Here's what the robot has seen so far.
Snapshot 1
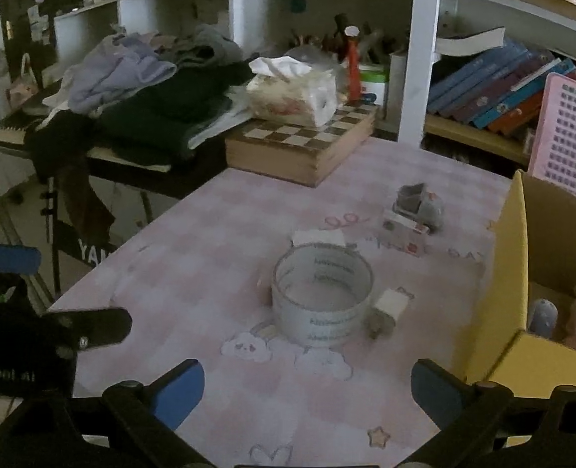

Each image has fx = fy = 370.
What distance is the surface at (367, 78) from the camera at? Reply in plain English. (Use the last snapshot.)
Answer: I'd say 66.7 centimetres.
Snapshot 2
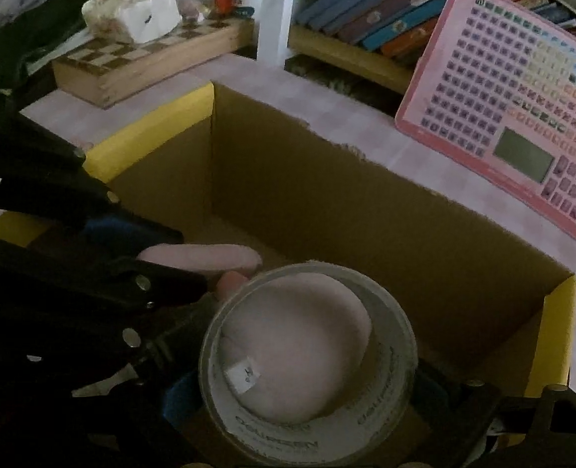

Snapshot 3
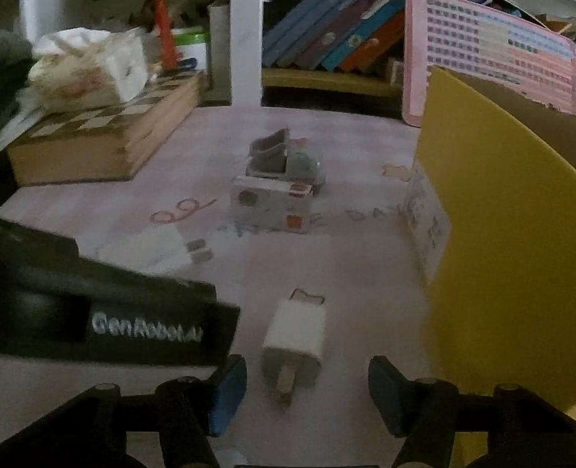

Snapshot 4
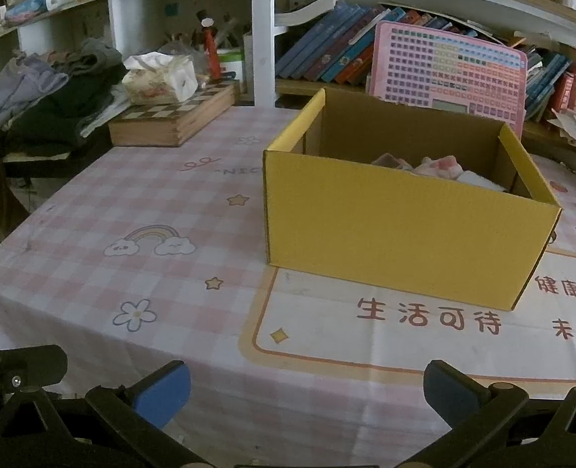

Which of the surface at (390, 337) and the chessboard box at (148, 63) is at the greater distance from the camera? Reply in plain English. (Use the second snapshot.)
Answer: The chessboard box at (148, 63) sits farther back.
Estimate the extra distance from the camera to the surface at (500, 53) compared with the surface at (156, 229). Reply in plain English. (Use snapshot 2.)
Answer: It's 18.3 centimetres farther away.
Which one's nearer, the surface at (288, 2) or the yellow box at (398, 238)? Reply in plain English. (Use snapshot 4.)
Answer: The yellow box at (398, 238) is closer.
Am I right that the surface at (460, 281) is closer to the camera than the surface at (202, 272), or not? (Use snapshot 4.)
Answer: Yes
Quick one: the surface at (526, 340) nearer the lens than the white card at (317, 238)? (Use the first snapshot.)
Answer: Yes
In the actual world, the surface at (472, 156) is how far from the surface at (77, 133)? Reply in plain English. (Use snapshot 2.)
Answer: Looks like 45.8 centimetres.
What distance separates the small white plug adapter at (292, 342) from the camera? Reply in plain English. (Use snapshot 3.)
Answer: It's roughly 14.8 centimetres from the lens.
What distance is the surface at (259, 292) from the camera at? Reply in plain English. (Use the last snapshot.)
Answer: The surface at (259, 292) sits about 32.8 centimetres away.
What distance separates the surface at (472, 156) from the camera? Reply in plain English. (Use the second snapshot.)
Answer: 39.5 centimetres from the camera.
